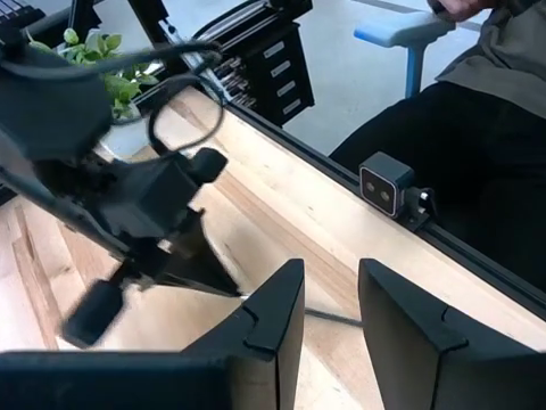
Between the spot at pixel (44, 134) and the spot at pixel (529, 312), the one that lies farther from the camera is the spot at pixel (529, 312).
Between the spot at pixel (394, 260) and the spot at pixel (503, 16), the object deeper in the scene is the spot at pixel (503, 16).
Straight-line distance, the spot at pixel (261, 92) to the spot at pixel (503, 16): 44 cm.
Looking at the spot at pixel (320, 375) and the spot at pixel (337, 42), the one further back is the spot at pixel (337, 42).
